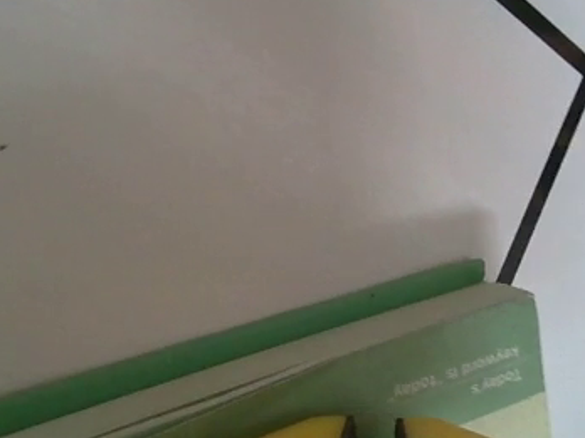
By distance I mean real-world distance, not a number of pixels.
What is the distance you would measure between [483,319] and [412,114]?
35mm

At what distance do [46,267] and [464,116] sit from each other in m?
0.070

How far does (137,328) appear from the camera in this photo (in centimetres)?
9.5

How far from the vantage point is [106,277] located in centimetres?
9.2

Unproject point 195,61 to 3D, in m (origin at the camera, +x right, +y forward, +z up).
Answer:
(-0.013, 0.093, 0.022)

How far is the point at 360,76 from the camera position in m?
0.103

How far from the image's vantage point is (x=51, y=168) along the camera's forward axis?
3.45 inches

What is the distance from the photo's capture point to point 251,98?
3.81 inches

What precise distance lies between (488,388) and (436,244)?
0.084 feet

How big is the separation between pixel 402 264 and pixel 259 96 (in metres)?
0.037

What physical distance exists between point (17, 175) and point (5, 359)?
0.077 feet

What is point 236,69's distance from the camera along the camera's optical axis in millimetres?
95

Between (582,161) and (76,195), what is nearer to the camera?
(76,195)

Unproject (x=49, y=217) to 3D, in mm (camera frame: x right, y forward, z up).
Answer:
(-31, 88, 0)

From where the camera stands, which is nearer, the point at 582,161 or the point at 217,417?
the point at 217,417

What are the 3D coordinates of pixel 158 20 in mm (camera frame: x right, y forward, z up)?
(-18, 90, 26)

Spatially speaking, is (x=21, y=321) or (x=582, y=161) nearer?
(x=21, y=321)

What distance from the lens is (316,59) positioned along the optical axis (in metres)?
0.100

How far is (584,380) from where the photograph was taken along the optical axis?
0.435 ft

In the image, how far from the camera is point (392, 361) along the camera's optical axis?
0.096 m
